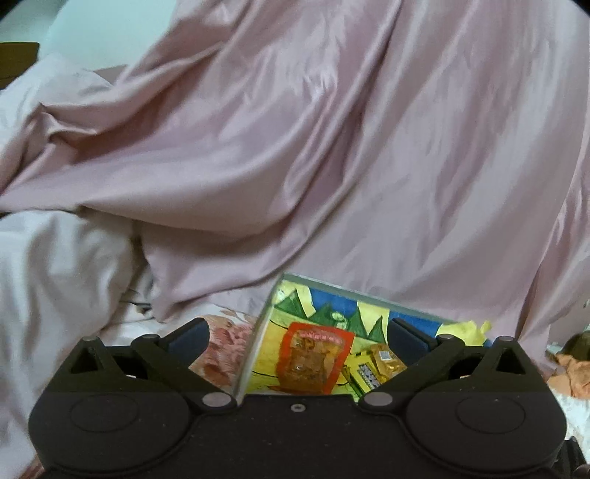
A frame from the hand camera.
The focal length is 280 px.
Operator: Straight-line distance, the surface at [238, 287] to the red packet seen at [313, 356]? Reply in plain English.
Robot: Straight-line distance, the surface at [238, 287] to the red packet seen at [313, 356]: 158 mm.
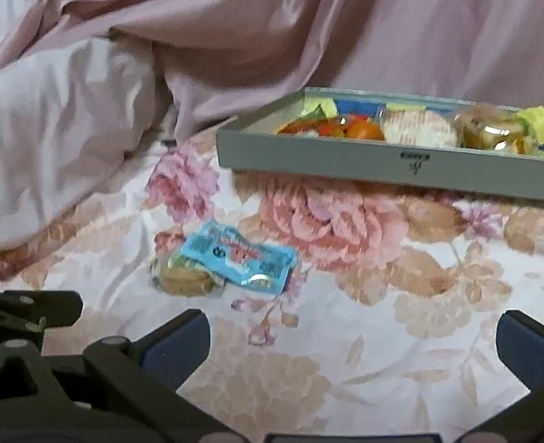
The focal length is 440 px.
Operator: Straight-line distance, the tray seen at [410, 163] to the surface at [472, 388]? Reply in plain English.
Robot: Straight-line distance, the tray seen at [410, 163] to the surface at [472, 388]: 181 mm.
